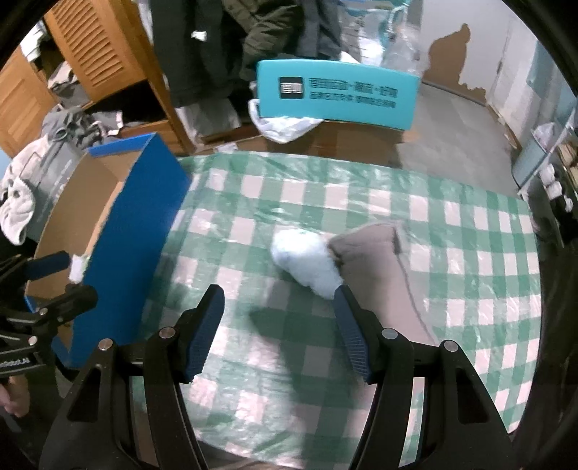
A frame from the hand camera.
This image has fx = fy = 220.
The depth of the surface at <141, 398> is 7.3 inches.
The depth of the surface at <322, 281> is 8.6 inches.
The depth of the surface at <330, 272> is 8.7 inches.
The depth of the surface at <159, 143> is 9.4 inches.
